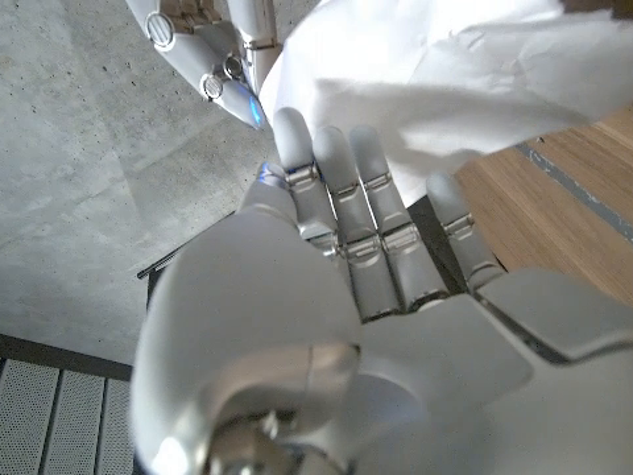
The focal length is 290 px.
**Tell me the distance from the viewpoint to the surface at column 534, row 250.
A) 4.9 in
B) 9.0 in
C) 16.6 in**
C) 16.6 in

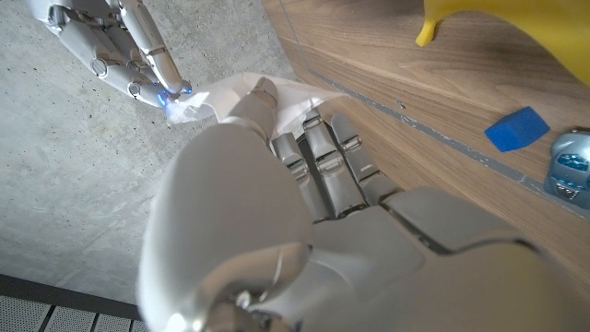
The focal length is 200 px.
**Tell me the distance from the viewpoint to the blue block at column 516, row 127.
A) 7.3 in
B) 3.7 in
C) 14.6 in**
A) 7.3 in

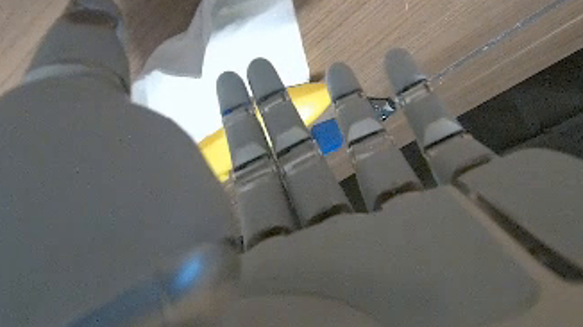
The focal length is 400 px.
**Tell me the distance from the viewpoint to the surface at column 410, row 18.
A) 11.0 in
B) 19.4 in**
A) 11.0 in

